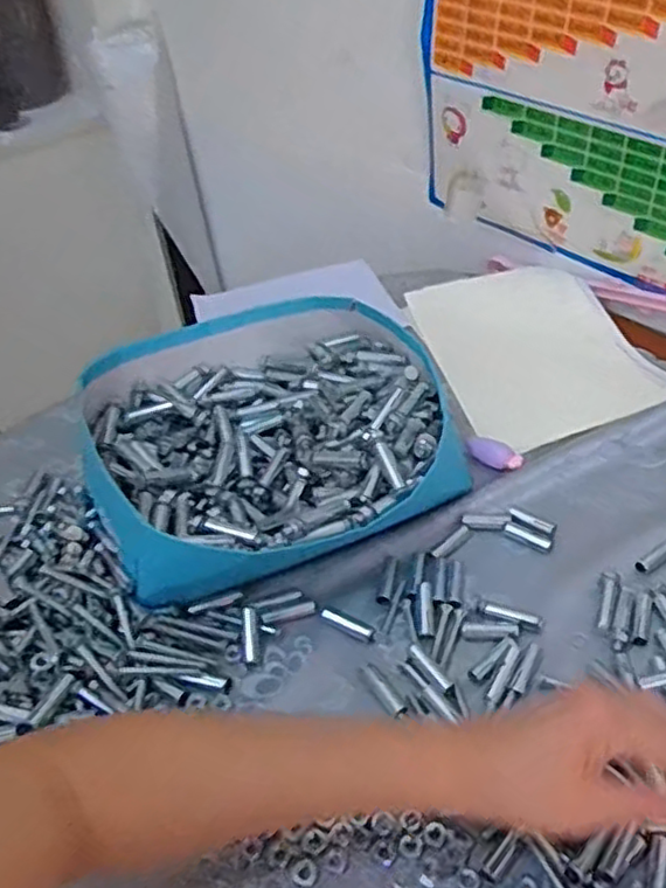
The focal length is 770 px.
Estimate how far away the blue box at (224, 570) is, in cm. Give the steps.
Edges: (89, 496), (444, 380)
Actual size: about 30.5 cm
Apparent size = sqrt((444 - 89)^2 + (496 - 380)^2) = 373 px
Distance = focal length * actual size / apparent size = 770 * 30.5 / 373 = 63.0 cm
